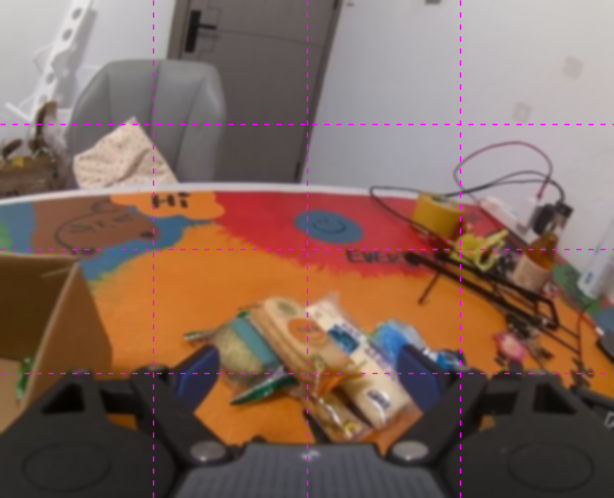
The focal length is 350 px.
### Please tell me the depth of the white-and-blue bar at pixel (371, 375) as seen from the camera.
About 233 mm

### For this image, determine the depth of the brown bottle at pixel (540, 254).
About 411 mm

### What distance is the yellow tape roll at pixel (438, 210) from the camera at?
About 504 mm

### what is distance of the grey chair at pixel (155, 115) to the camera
About 928 mm

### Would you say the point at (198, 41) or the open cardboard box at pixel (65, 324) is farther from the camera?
The point at (198, 41)

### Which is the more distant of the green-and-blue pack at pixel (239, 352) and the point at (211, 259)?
The point at (211, 259)

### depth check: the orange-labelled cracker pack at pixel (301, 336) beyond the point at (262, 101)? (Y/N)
N

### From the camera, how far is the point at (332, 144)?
About 1786 mm

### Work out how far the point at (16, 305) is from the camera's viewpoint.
About 161 mm

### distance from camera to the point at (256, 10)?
About 1525 mm

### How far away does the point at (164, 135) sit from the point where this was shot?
About 950 mm

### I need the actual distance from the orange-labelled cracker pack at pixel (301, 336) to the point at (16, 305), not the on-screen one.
About 198 mm

